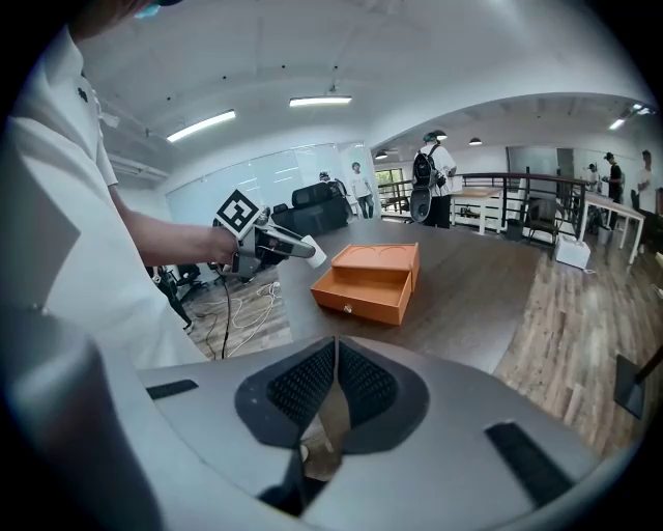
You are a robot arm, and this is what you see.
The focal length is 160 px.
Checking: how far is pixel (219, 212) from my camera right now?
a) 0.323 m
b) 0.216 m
b) 0.216 m
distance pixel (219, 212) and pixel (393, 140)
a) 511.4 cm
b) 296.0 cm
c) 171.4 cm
a) 511.4 cm
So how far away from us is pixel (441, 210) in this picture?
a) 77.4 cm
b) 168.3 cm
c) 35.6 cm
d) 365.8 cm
b) 168.3 cm
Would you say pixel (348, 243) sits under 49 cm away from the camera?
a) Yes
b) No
b) No
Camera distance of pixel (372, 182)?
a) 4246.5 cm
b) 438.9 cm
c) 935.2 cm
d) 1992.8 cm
b) 438.9 cm
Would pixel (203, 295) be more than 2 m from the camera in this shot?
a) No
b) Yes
b) Yes
